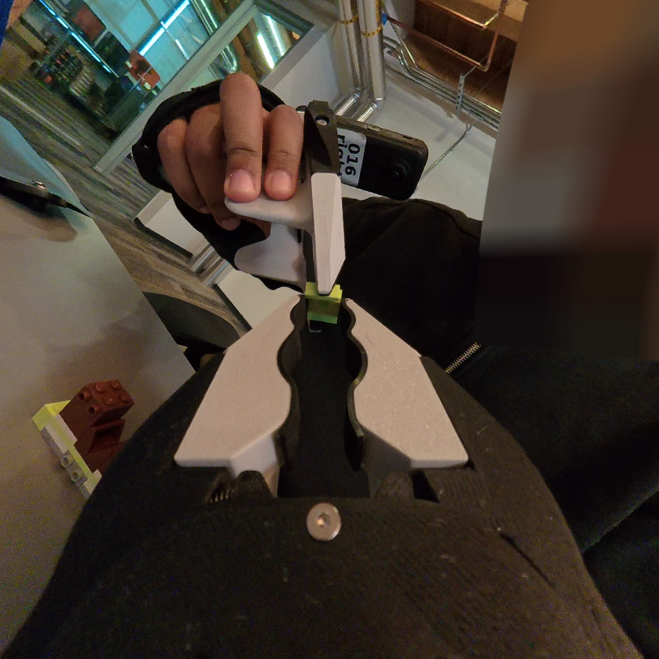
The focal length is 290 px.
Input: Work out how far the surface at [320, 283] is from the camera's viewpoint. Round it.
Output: 13 cm.
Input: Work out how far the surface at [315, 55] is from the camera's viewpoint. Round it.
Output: 252 cm.
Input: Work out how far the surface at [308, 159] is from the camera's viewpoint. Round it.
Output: 15 cm.
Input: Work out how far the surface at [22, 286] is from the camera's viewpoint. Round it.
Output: 19 cm.
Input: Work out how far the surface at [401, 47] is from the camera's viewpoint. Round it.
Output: 256 cm.
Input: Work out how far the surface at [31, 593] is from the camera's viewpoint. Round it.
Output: 9 cm.
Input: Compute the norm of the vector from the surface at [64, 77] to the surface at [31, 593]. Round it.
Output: About 609 cm apart.
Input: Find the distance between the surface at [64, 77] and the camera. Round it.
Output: 376 cm from the camera.
